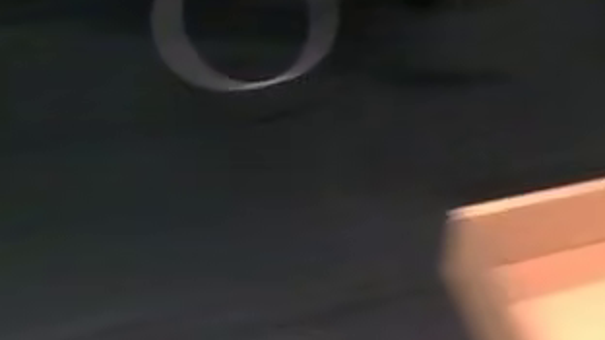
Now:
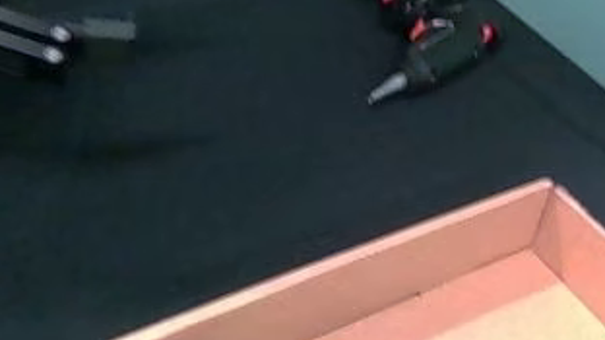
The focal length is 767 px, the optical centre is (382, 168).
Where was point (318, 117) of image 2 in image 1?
[597, 72]
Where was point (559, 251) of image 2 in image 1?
out of view
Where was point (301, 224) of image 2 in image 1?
[586, 154]
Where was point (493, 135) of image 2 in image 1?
out of view
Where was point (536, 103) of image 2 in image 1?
out of view
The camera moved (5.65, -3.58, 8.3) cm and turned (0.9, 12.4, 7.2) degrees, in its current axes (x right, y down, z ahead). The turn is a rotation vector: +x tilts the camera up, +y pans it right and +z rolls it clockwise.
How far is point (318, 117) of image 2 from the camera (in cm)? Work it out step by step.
Same point in image 1: (597, 72)
Lens distortion: small
With the camera's turn undone = (597, 72) rotated by (-0.9, -12.4, -7.2) degrees = (414, 72)
Disparity in x = 414 − 318 = 96 px
Pixels from centre = 414 − 382 = 32 px
Depth = (focal length × move right − pixels from centre × move ahead) / disparity = (767 × 5.65 − 32 × 8.3) / 96 = (4333.55 − 265.6) / 96 = 4067.95 / 96 = 42.4 cm
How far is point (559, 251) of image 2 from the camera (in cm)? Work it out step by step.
Same point in image 1: out of view, so can't triangulate
Estimated depth ≈ 35.2 cm
